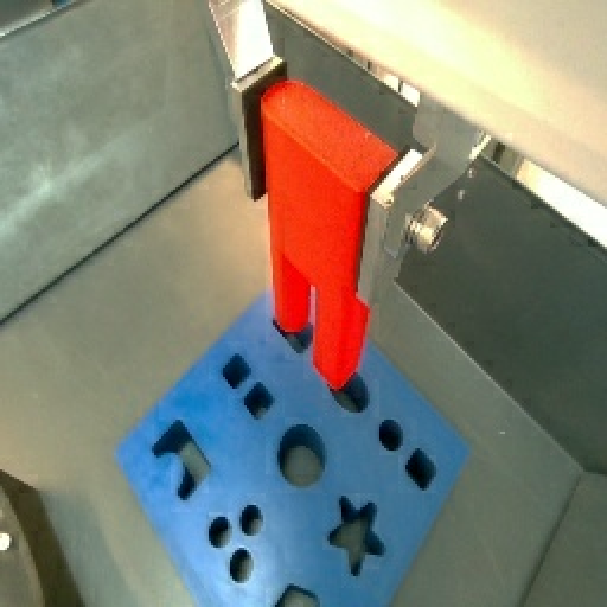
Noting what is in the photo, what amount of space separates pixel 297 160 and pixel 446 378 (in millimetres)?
346

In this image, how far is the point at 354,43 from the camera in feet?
0.273

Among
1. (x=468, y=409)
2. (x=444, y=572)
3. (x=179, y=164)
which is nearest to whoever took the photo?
(x=444, y=572)

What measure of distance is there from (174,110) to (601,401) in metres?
0.557

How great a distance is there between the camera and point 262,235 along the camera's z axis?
49.5cm

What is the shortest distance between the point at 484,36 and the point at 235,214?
0.465 meters

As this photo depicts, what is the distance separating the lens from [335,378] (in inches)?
7.01

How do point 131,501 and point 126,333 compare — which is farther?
point 126,333

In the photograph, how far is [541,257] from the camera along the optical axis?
12.69 inches

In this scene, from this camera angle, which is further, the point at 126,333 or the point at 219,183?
the point at 219,183

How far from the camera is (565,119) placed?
6.1 centimetres

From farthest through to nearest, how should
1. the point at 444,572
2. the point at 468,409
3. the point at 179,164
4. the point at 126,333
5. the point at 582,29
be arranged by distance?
the point at 179,164 > the point at 126,333 > the point at 468,409 > the point at 444,572 > the point at 582,29

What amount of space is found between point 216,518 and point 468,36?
1.005 ft

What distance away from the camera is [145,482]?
31.2 centimetres

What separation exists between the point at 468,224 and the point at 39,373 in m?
0.471

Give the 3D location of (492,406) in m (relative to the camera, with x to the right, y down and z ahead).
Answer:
(0.210, 0.084, 0.396)

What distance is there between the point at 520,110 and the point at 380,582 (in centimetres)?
28.9

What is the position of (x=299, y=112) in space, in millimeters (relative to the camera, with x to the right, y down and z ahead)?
(1, -48, 124)

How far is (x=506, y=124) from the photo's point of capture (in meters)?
0.067

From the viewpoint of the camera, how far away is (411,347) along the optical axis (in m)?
0.426

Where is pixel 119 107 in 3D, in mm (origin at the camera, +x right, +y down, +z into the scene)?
(-233, -193, 482)

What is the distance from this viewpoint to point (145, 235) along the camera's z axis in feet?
1.616

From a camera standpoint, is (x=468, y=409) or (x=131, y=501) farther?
(x=468, y=409)
